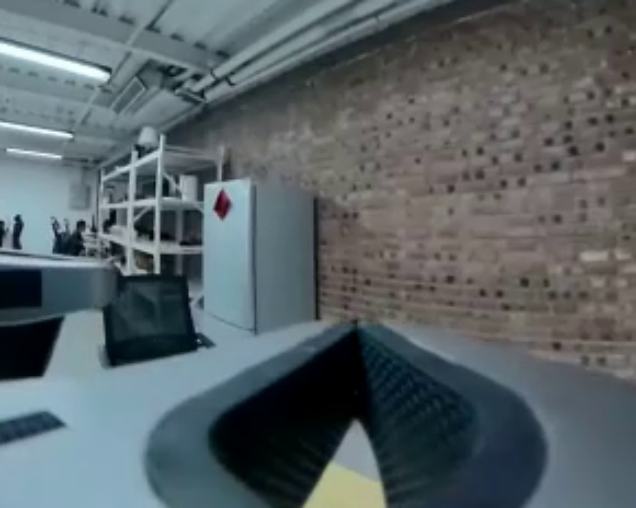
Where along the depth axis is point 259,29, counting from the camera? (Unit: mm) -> 2214 mm.
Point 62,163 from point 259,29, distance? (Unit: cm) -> 492.4 cm.
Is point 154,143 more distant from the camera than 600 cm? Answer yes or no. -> No.
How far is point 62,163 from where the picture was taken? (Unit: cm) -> 503.0 cm.
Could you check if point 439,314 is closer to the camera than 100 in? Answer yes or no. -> Yes.
